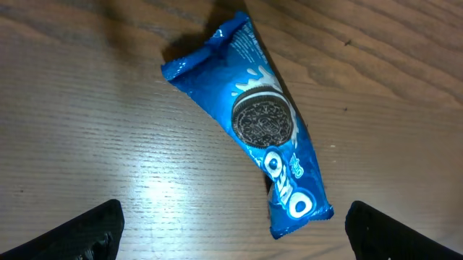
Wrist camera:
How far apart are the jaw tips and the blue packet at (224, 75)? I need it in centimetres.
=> 7.9 centimeters
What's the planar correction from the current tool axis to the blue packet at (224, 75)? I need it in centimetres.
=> left 0.5 centimeters / up 4.0 centimeters
